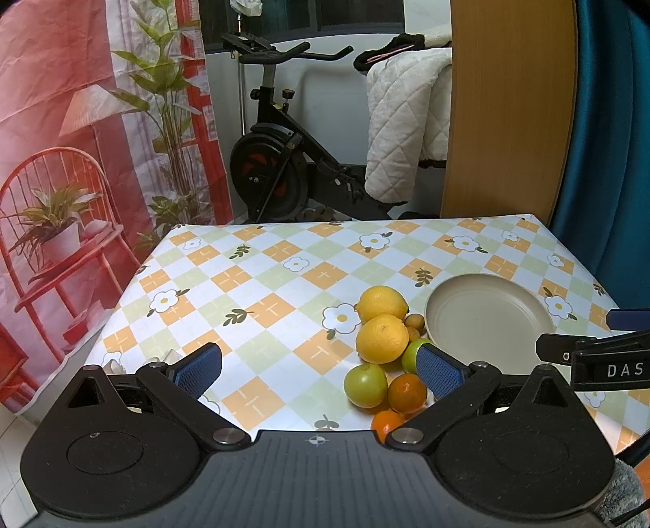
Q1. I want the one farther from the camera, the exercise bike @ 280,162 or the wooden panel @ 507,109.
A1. The exercise bike

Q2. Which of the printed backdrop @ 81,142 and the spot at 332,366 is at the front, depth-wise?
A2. The spot at 332,366

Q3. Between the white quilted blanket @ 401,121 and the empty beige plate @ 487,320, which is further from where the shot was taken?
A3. The white quilted blanket

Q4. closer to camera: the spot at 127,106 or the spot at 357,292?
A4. The spot at 357,292

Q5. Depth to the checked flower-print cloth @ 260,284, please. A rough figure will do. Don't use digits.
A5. Forty-nine centimetres

